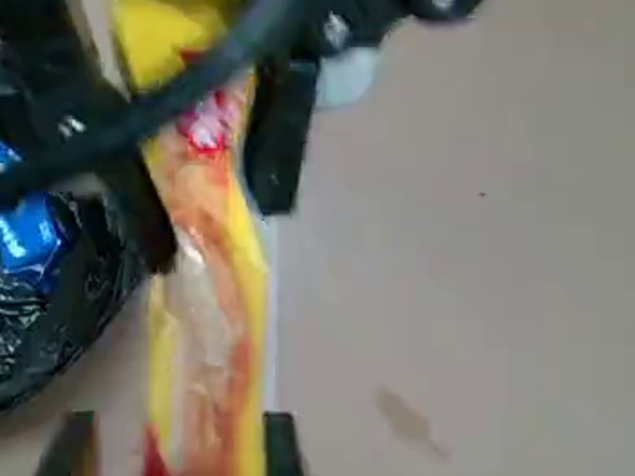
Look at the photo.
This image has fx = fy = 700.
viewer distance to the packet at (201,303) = 11.2 centimetres
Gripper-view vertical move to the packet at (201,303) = up
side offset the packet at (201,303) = right: 0.6 centimetres
